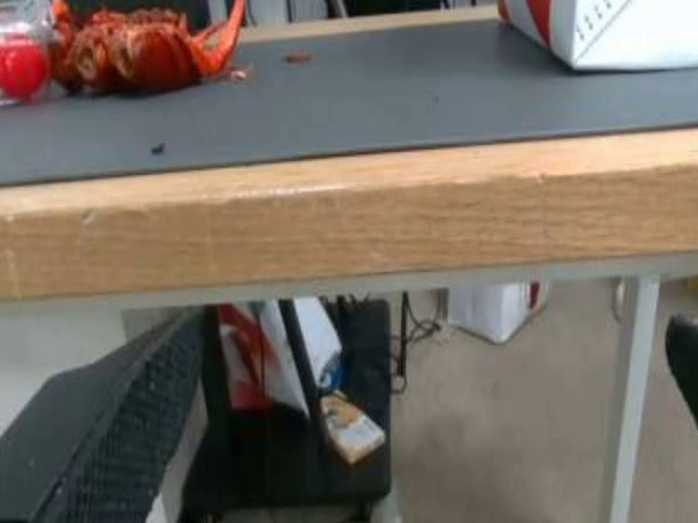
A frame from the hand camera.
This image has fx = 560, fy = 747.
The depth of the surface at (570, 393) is 1385 mm.
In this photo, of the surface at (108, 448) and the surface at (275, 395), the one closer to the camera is the surface at (108, 448).
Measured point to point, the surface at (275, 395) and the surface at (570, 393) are 742 mm apart.
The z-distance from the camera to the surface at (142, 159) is 218 mm.
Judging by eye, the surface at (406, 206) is 174 mm from the camera.
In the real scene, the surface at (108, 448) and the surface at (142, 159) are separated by 143 mm, point to point.
